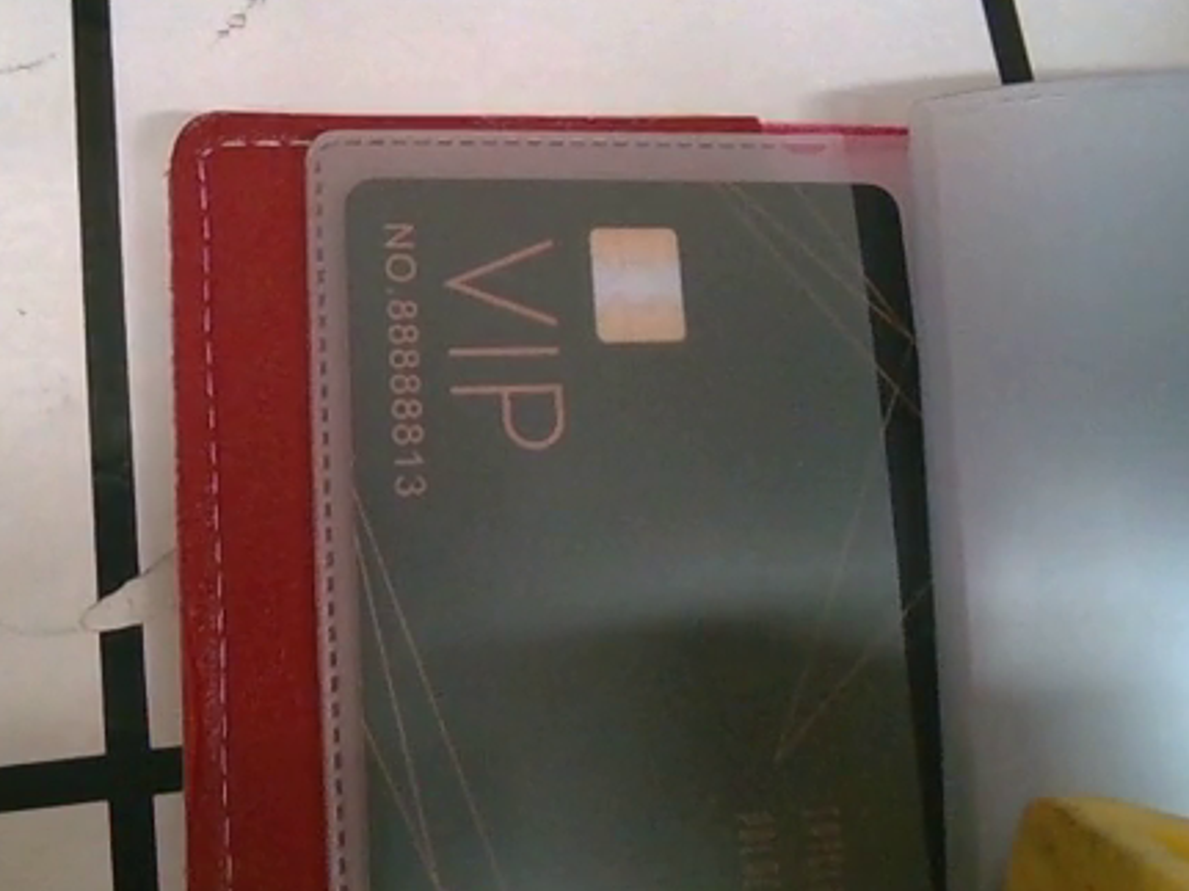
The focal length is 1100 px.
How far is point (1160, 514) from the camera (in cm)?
9.7
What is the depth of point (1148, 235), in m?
0.10
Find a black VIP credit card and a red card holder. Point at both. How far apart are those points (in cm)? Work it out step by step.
Black VIP credit card: pixel (635, 417), depth ≈ 10.0 cm
Red card holder: pixel (235, 183), depth ≈ 10.2 cm
Offset in the image plane ≈ 4.3 cm
Depth offset = 10.2 − 10.0 = 0.2 cm
Distance = √(offset in the image plane² + depth offset²) = √(4.3² + 0.2²) = 4.3 cm
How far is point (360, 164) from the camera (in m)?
0.10
